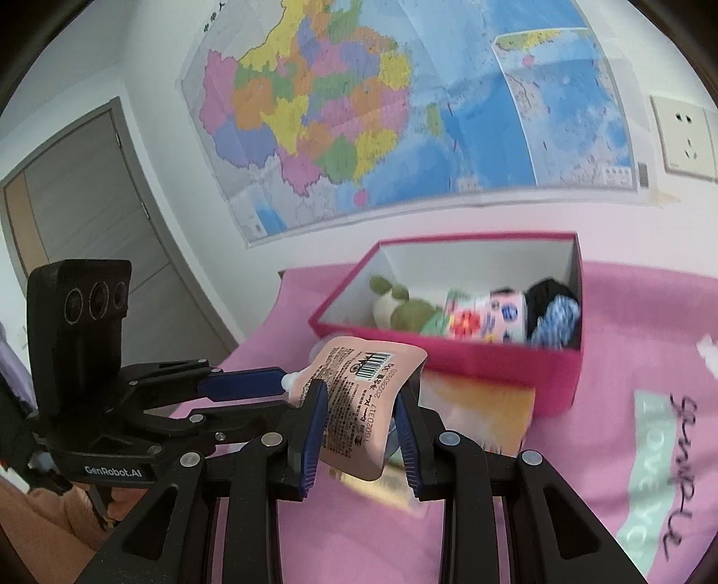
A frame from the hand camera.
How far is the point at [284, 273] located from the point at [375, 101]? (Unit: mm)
476 millimetres

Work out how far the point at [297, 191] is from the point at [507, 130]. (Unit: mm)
405 millimetres

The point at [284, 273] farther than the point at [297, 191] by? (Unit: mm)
172 millimetres

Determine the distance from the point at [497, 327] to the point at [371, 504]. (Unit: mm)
185 millimetres

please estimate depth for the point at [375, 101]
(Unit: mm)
293 millimetres

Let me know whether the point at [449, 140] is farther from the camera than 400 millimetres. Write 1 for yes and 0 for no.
0

